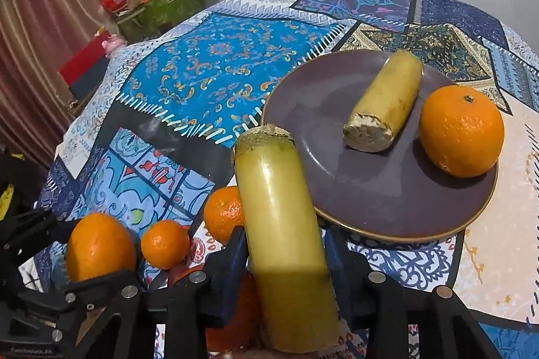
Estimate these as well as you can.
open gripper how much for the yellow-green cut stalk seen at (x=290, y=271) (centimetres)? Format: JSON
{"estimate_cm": 3}
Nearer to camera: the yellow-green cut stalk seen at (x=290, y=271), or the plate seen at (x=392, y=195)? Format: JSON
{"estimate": "yellow-green cut stalk"}
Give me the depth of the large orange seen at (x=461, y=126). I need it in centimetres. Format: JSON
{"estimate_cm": 11}
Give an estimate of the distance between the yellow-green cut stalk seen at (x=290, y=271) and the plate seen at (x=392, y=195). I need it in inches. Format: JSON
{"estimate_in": 3}
